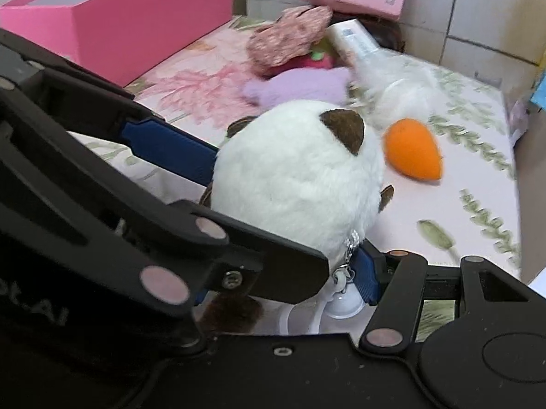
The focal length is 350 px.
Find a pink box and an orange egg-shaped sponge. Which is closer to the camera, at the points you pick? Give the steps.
Pink box: at (118, 16), depth ≈ 29.8 cm
Orange egg-shaped sponge: at (411, 149), depth ≈ 24.2 cm
Depths: 24.2 < 29.8
Closer to the camera: orange egg-shaped sponge
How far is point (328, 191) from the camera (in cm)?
10.8
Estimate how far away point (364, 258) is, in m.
0.111
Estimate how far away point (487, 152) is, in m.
0.288
